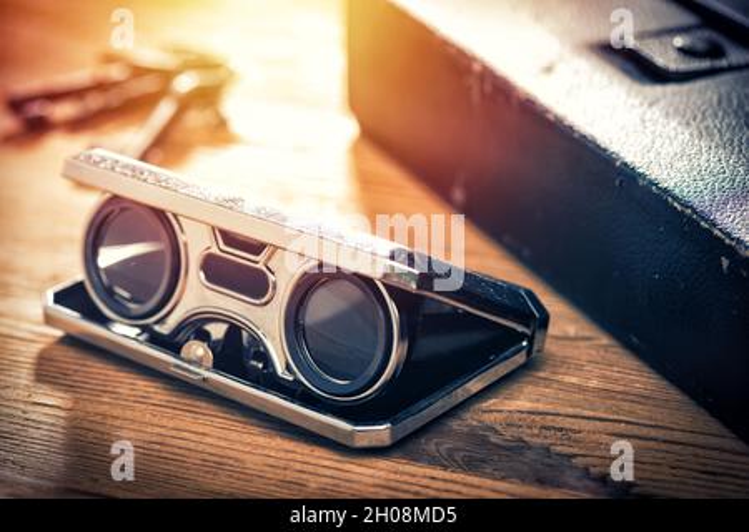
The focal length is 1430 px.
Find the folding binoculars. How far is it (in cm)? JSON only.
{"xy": [285, 305], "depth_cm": 31.8}
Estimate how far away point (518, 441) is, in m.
0.322
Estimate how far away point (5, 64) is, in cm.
50.1
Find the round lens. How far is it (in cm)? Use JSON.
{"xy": [132, 258], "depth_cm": 34.2}
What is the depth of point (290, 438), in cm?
32.0
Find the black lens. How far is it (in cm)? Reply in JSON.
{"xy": [340, 333], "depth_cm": 31.8}
